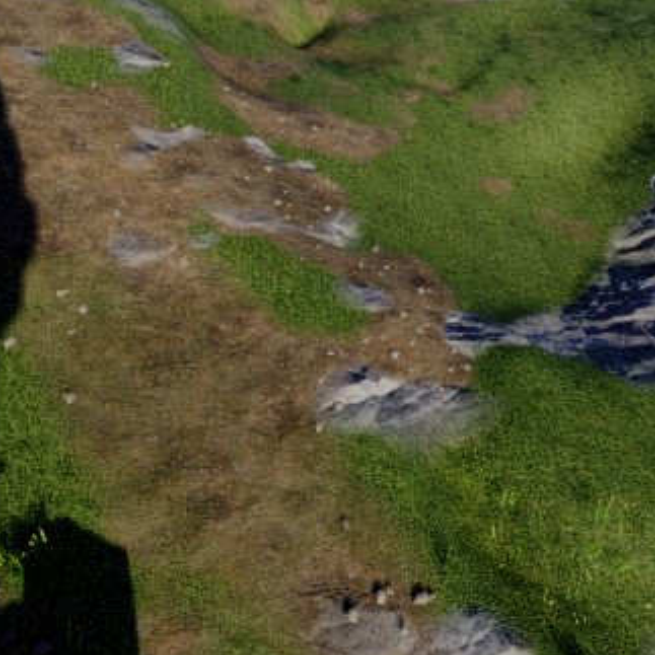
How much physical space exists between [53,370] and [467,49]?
29458 mm

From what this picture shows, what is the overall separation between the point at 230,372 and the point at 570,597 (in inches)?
405

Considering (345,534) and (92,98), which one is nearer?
(345,534)

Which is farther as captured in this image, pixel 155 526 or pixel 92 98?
pixel 92 98

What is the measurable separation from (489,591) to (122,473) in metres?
8.87

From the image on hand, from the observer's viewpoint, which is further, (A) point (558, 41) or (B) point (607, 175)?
(A) point (558, 41)

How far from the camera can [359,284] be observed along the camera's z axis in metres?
21.6

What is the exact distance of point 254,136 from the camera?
85.6 ft

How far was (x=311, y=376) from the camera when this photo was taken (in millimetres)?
18413

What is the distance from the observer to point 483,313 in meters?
23.1

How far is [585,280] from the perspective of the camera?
88.6 feet

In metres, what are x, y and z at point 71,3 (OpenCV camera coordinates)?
(-10.07, -13.00, 25.89)

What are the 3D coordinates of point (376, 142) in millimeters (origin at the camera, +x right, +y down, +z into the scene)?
(2338, -8739, 29628)

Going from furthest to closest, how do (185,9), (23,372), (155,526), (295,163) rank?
(185,9), (295,163), (23,372), (155,526)

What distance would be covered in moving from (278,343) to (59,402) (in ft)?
18.2

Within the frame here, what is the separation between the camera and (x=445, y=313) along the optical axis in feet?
72.9

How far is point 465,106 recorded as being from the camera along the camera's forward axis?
108ft

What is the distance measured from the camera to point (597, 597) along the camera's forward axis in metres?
16.3

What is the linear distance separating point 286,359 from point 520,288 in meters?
11.7

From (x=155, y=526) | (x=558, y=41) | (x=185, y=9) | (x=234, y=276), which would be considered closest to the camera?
(x=155, y=526)

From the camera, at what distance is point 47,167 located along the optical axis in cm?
2090

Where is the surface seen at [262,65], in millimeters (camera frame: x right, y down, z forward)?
(-3318, -13709, 33049)

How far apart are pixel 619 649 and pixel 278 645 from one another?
799cm
